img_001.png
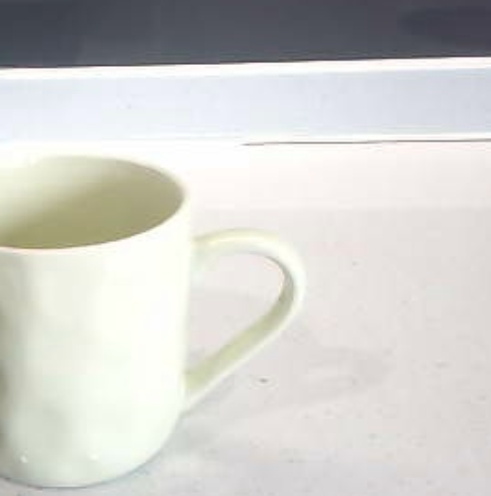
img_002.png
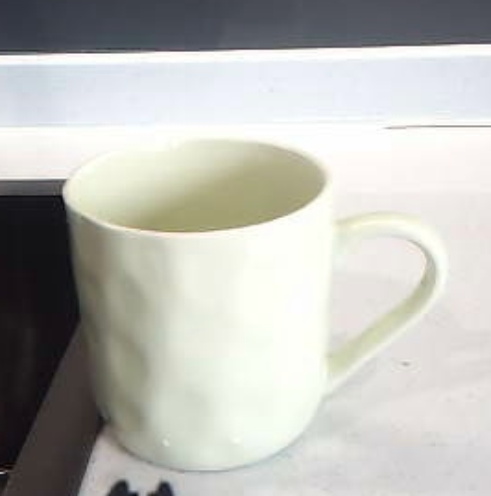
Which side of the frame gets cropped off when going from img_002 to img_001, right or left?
left
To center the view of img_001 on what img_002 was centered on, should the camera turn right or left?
left
